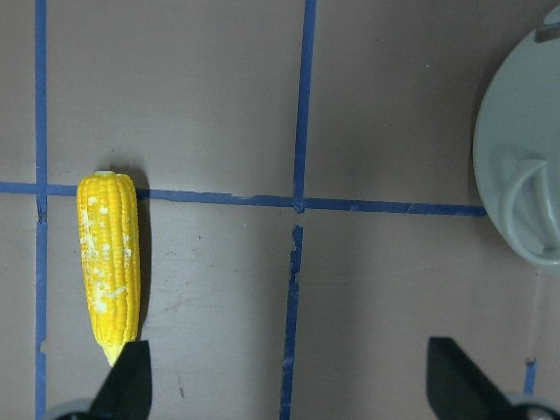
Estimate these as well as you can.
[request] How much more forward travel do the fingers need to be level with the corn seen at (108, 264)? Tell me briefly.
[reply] 220 mm from the fingertips.
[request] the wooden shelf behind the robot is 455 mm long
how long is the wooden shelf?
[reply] 455 mm
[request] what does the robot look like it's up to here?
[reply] maybe getting ready to pick something up
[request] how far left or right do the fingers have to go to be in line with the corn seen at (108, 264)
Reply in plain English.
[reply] 133 mm left to line up with the corn seen at (108, 264).
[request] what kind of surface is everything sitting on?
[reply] a grey surface marked with blue lines
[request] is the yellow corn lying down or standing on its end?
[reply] lying down
